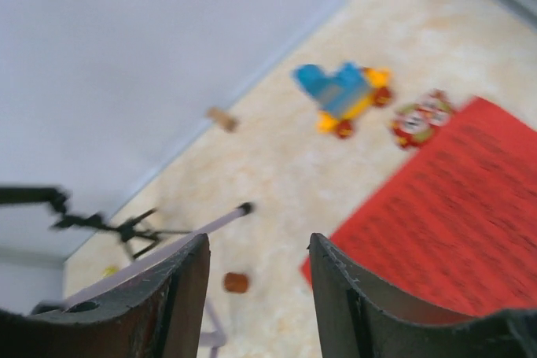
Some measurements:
Question: Would the horizontal pixel coordinate of the centre be larger than that of the red page at (x=475, y=231)?
[1] yes [2] no
Answer: 2

Question: Suppose this photo were printed on window glass so it reads correctly from indoors. Seen from indoors, is the small brown cylinder at (x=237, y=279) to the left or right of the red page at (x=475, y=231)?
[1] left [2] right
Answer: 1

Question: First claim: the red page at (x=475, y=231) is nearer the camera than the small brown cylinder at (x=237, y=279). Second claim: the small brown cylinder at (x=237, y=279) is nearer the camera than the red page at (x=475, y=231). Which is true, the first claim or the second claim?
[1] the second claim [2] the first claim
Answer: 2

